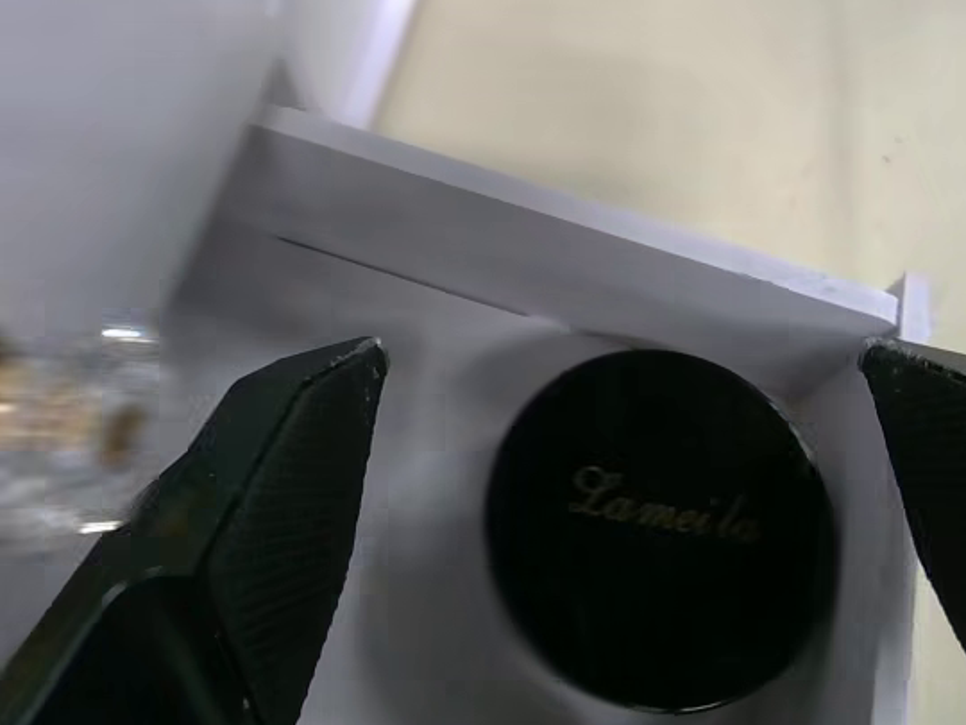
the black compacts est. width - 4.4 cm
